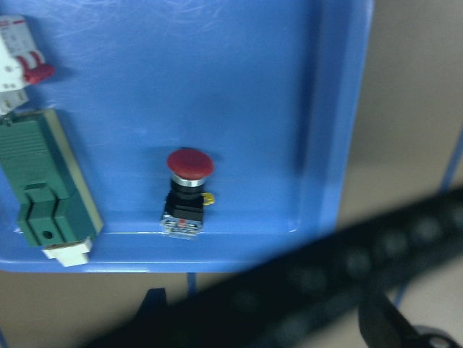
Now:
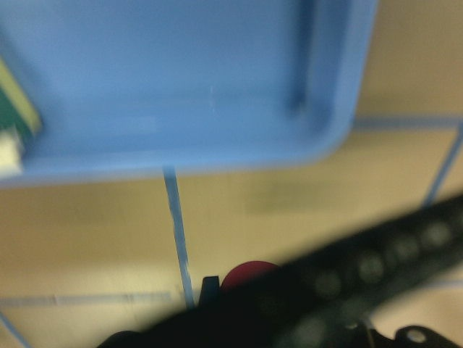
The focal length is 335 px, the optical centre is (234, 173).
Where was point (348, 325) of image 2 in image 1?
on the gripper
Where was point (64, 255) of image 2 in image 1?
out of view
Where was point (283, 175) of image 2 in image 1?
hidden
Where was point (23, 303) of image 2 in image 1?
out of view
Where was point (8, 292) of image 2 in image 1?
out of view
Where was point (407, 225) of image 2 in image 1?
on the gripper
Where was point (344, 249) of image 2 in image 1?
on the gripper
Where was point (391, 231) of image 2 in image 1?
on the gripper
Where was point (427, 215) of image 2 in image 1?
on the gripper
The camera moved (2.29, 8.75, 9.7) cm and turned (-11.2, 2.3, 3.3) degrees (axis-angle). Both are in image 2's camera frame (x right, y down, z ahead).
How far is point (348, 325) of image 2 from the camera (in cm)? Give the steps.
Match in image 1: it moves with the camera, so can't triangulate
Depth by eye: about 10.6 cm
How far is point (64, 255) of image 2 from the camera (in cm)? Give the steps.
Match in image 1: out of view, so can't triangulate
Depth by eye: about 37.0 cm
